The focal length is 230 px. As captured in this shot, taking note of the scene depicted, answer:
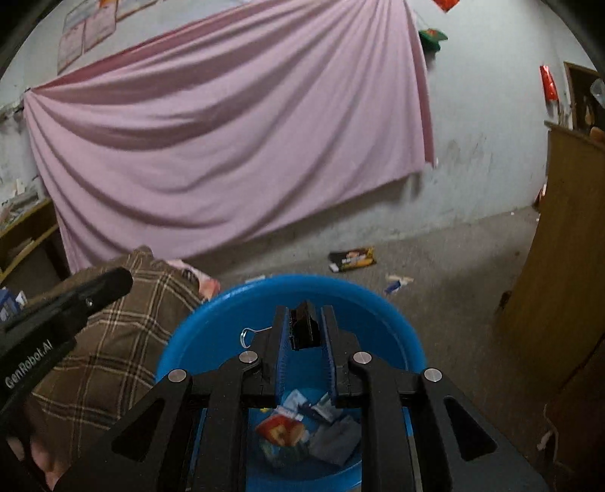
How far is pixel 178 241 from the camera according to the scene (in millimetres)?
852

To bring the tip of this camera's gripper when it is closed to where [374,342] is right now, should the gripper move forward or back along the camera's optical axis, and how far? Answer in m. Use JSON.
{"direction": "forward", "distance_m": 0.128}

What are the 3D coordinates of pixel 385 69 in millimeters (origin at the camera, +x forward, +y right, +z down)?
(690, 355, -753)

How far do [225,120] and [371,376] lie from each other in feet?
2.953

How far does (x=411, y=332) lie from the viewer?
0.692ft

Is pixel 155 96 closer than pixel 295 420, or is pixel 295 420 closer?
pixel 295 420

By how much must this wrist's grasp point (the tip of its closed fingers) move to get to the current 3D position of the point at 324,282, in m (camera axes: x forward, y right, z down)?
(0.178, 0.031, 0.004)

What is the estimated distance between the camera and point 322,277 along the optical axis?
0.313 metres

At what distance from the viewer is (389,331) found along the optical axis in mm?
233

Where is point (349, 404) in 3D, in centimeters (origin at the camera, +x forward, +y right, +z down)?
(6.6, 1.7, 5.2)

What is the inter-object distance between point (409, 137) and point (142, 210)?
114.7 cm

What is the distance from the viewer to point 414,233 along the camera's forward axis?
3.941ft

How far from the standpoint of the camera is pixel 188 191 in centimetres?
80.3

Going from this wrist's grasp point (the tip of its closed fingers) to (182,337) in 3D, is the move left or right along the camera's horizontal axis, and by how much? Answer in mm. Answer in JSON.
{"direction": "left", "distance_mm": 138}

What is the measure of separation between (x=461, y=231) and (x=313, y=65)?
3.967ft

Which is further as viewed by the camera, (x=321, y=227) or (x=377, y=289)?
(x=321, y=227)

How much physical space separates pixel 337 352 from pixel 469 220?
1.633 metres

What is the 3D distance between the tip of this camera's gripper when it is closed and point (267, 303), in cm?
19.1

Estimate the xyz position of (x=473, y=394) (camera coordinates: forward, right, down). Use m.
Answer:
(0.431, 0.498, 0.410)

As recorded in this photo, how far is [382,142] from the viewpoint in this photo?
2.785 ft

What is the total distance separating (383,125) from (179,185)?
85.6 centimetres

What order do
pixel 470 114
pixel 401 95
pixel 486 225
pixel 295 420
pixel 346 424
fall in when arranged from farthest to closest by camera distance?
pixel 486 225 → pixel 470 114 → pixel 401 95 → pixel 295 420 → pixel 346 424

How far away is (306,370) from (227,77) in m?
0.942

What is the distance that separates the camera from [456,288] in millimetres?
815

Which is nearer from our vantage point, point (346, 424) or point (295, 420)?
point (346, 424)

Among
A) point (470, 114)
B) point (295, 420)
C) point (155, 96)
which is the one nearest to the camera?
point (295, 420)

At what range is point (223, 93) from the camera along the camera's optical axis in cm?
67.1
